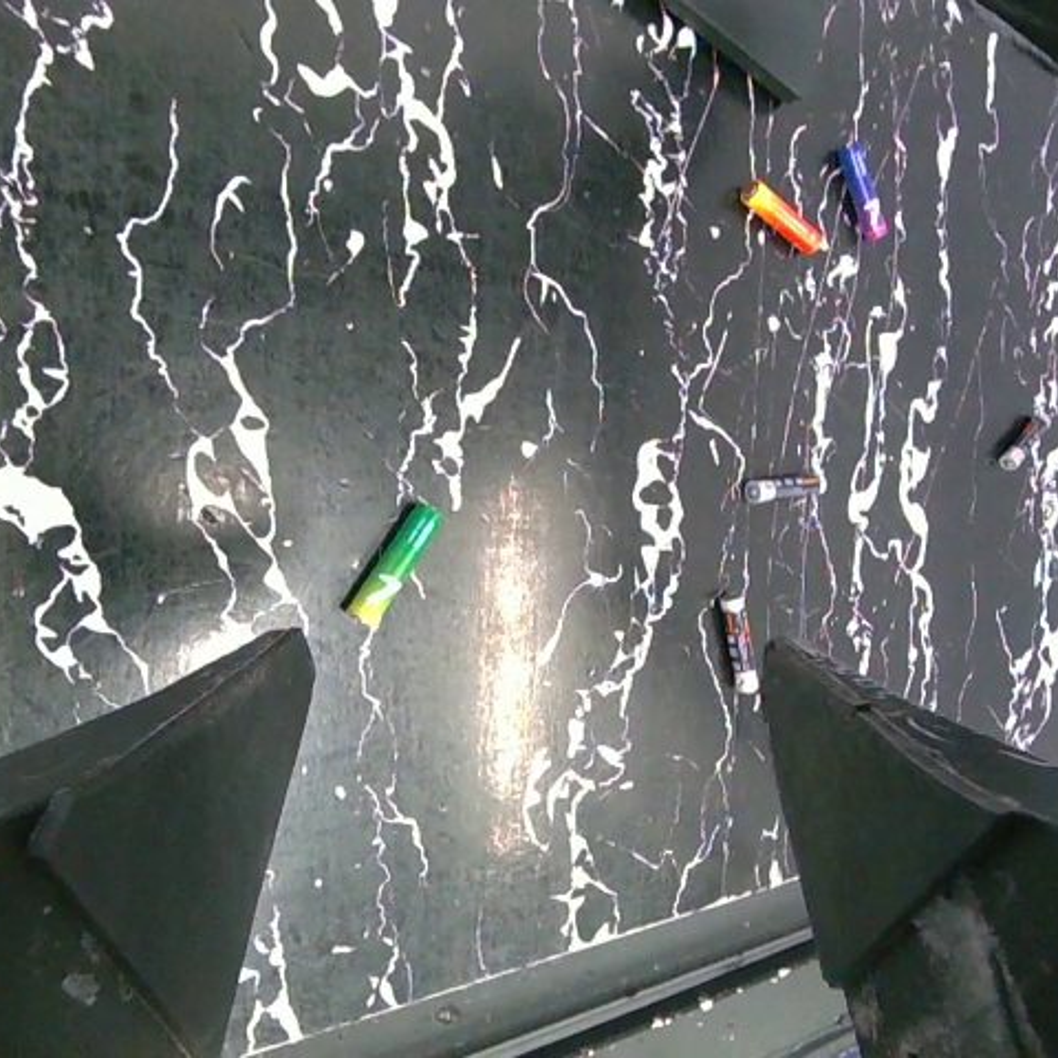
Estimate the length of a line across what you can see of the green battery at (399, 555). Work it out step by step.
Physical size ~ 4.2 cm
Endpoints: (359, 618), (431, 507)
Size in pixels = sqrt((431 - 359)**2 + (618 - 507)**2) = 132 px
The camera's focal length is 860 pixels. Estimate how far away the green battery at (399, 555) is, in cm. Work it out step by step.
Depth = focal length * physical size / size in pixels = 860 * 4.2 / 132 = 27.4 cm
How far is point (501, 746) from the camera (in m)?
0.312
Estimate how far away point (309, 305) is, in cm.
26.3
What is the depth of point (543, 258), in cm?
30.6
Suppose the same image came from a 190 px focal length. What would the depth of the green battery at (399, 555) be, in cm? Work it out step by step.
Depth = focal length * physical size / size in pixels = 190 * 4.2 / 132 = 6.0 cm
